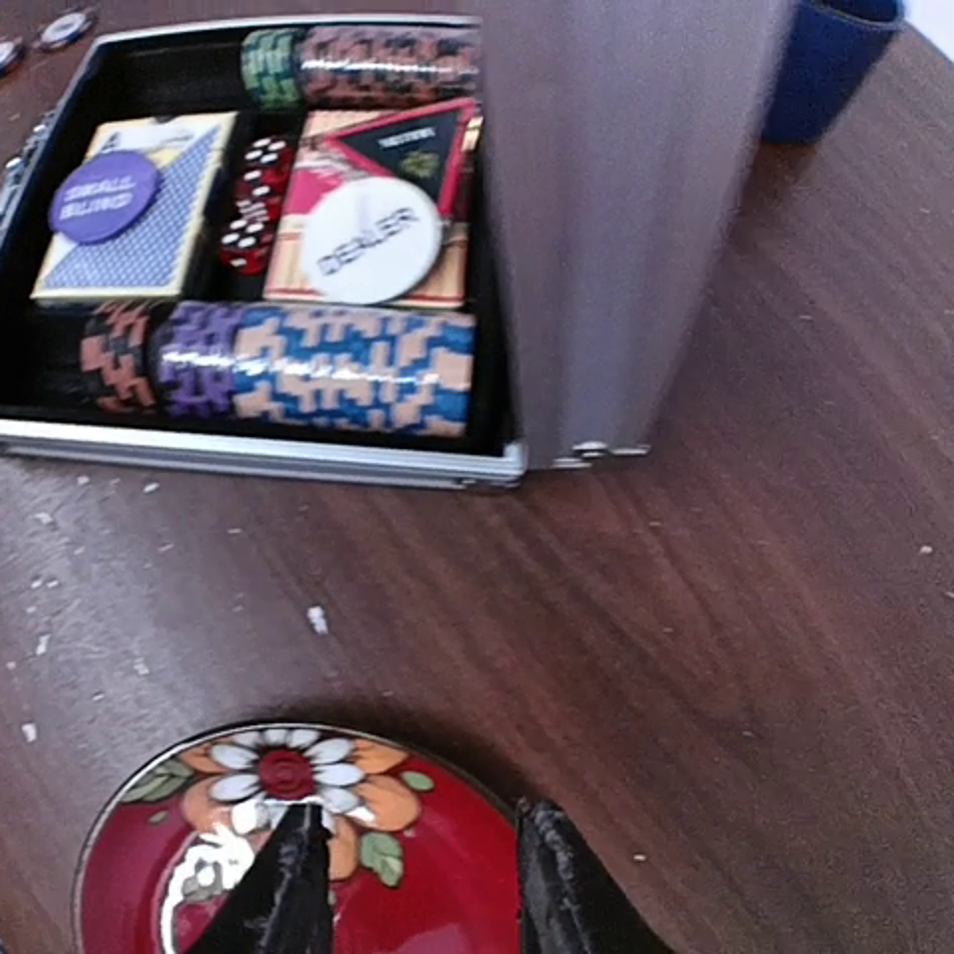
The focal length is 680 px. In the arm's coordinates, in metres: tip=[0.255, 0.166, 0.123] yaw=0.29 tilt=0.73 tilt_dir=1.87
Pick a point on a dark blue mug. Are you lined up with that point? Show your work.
Dark blue mug: at (831, 48)
Going straight down, the gripper lands at: (426, 763)
Error right in the image ≈ 0.170 m
Error up in the image ≈ 0.246 m
Image right, in the arm's axes = (cos(yaw), sin(yaw)) = (cos(0.29), sin(0.29)) = (0.958, 0.286)
Image up, in the arm's axes = (-sin(yaw), cos(yaw)) = (-0.286, 0.958)
Move = error right × image right + error up × image up = 0.170 × (0.958, 0.286) + 0.246 × (-0.286, 0.958) = (0.093, 0.284) m
Target = tip + move = (0.255, 0.166) + (0.093, 0.284) = (0.348, 0.450) m
Distance to move = √(0.093² + 0.284²) = 0.299 m
Lined up (within 0.02 m)? 0.299 ≥ 0.02, so no
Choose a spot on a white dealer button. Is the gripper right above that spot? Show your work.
White dealer button: at (368, 239)
Going straight down, the gripper lands at: (426, 763)
Error right in the image ≈ -0.015 m
Error up in the image ≈ 0.162 m
Image right, in the arm's axes = (cos(yaw), sin(yaw)) = (cos(0.29), sin(0.29)) = (0.958, 0.286)
Image up, in the arm's axes = (-sin(yaw), cos(yaw)) = (-0.286, 0.958)
Move = error right × image right + error up × image up = -0.015 × (0.958, 0.286) + 0.162 × (-0.286, 0.958) = (-0.061, 0.151) m
Target = tip + move = (0.255, 0.166) + (-0.061, 0.151) = (0.194, 0.317) m
Distance to move = √((-0.061)² + 0.151²) = 0.163 m
Lined up (within 0.02 m)? 0.163 ≥ 0.02, so no
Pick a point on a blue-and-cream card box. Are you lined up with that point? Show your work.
Blue-and-cream card box: at (148, 209)
Going straight down, the gripper lands at: (426, 763)
Error right in the image ≈ -0.102 m
Error up in the image ≈ 0.191 m
Image right, in the arm's axes = (cos(yaw), sin(yaw)) = (cos(0.29), sin(0.29)) = (0.958, 0.286)
Image up, in the arm's axes = (-sin(yaw), cos(yaw)) = (-0.286, 0.958)
Move = error right × image right + error up × image up = -0.102 × (0.958, 0.286) + 0.191 × (-0.286, 0.958) = (-0.152, 0.154) m
Target = tip + move = (0.255, 0.166) + (-0.152, 0.154) = (0.103, 0.320) m
Distance to move = √((-0.152)² + 0.154²) = 0.216 m
Lined up (within 0.02 m)? 0.216 ≥ 0.02, so no
